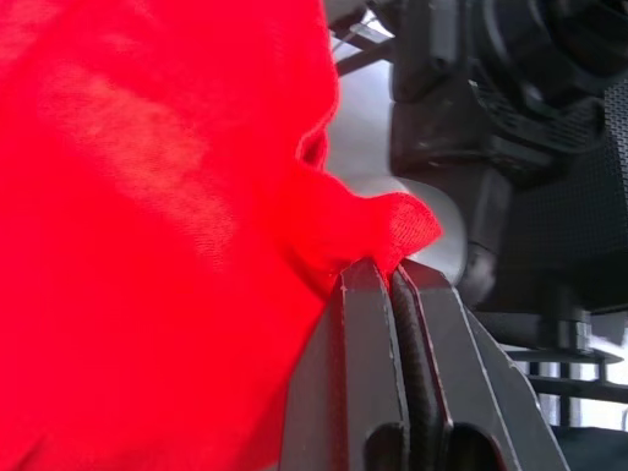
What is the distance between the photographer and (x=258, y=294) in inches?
3.91

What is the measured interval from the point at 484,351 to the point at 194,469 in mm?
53

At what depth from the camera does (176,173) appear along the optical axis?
4.04 inches

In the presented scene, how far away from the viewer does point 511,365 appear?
0.217ft

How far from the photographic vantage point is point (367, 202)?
94 mm

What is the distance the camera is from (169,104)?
109 mm

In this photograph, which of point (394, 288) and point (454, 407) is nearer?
point (454, 407)

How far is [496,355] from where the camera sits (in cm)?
6.7

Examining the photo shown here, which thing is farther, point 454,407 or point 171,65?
point 171,65

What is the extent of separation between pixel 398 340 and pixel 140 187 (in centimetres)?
6.0

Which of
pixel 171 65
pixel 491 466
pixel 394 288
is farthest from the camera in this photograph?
pixel 171 65

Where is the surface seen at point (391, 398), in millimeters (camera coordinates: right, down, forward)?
(10, 21, 61)

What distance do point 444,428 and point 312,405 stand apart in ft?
0.056

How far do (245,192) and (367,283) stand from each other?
0.130ft

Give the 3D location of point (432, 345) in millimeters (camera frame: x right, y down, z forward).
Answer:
(17, 15, 67)

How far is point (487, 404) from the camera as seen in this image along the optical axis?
0.199 feet

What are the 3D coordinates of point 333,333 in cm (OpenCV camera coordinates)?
(0.3, 1.5, 7.2)

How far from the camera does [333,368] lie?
6.8 cm

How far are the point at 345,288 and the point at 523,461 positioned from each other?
1.34 inches

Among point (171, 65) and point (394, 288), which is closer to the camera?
point (394, 288)

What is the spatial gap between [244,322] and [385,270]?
30 mm

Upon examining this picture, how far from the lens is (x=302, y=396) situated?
65mm

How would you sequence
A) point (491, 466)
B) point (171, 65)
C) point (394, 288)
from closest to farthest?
point (491, 466) < point (394, 288) < point (171, 65)
